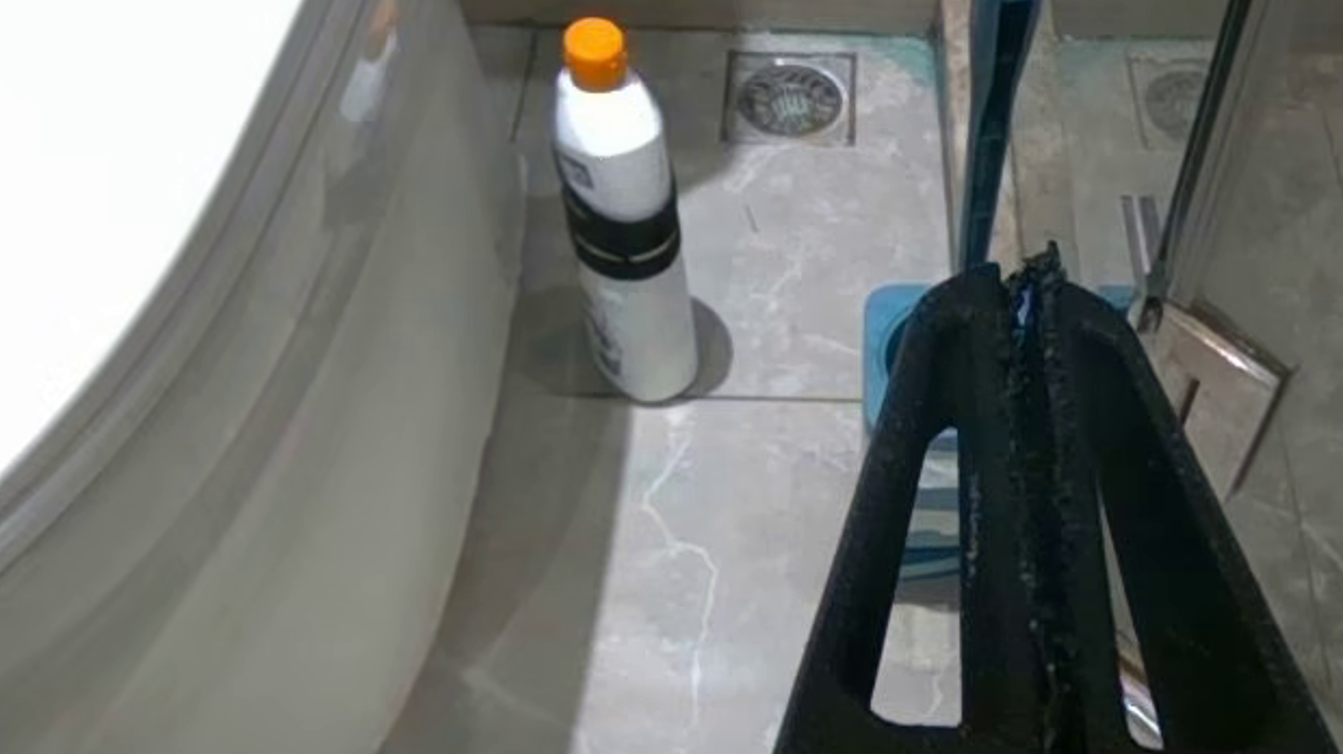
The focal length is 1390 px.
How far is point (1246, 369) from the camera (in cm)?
53.9
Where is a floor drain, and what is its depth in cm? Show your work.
Pixel: (789, 96)
Endpoints: (730, 96), (849, 100)
Apparent size = sqrt((849 - 730)**2 + (100 - 96)**2) = 119 px
Physical size ~ 9.3 cm
Distance = focal length * physical size / apparent size = 1390 * 9.3 / 119 = 108.6 cm
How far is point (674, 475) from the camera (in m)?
0.872
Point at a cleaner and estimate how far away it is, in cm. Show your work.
Pixel: (605, 113)
Endpoints: (566, 218), (674, 202)
Apparent size = sqrt((674 - 566)**2 + (218 - 202)**2) = 109 px
Physical size ~ 6.0 cm
Distance = focal length * physical size / apparent size = 1390 * 6.0 / 109 = 76.5 cm
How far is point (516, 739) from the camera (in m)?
0.764
